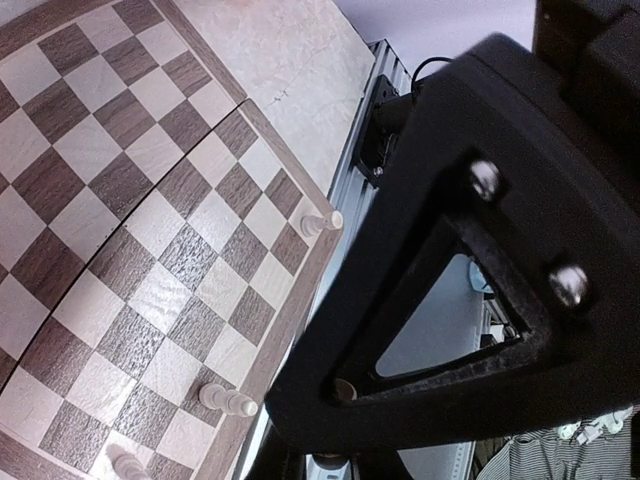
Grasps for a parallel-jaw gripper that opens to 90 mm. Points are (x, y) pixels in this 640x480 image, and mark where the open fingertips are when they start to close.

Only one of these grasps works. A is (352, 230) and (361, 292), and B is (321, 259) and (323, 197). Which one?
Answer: B

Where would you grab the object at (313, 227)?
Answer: [[314, 202], [322, 247]]

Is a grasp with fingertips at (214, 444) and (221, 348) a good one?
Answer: Yes

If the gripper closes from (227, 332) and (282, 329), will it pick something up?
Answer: No

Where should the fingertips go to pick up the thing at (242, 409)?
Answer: [[179, 402], [252, 393]]

